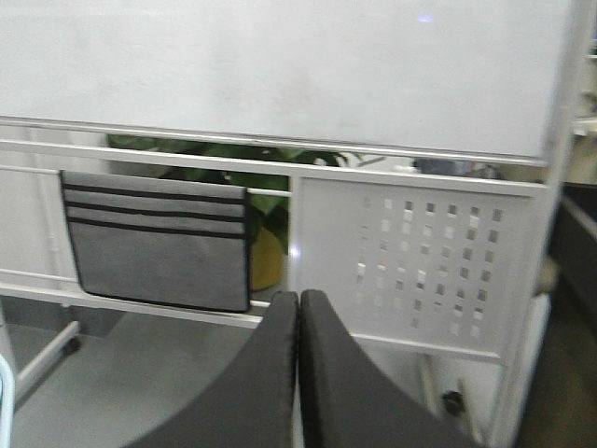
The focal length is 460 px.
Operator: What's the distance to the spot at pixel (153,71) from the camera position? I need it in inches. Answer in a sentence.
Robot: The camera is separated from the spot at pixel (153,71) by 33.1 in.
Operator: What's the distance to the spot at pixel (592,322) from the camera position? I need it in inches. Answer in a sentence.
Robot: The camera is separated from the spot at pixel (592,322) by 29.4 in.
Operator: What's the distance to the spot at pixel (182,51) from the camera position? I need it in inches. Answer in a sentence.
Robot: The camera is separated from the spot at pixel (182,51) by 32.2 in.
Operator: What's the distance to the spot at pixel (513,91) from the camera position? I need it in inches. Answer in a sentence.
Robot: The camera is separated from the spot at pixel (513,91) by 29.6 in.
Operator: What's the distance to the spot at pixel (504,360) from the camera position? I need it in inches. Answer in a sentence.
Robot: The camera is separated from the spot at pixel (504,360) by 36.4 in.
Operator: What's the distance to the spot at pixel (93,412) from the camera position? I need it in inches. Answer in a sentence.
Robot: The camera is separated from the spot at pixel (93,412) by 50.8 in.
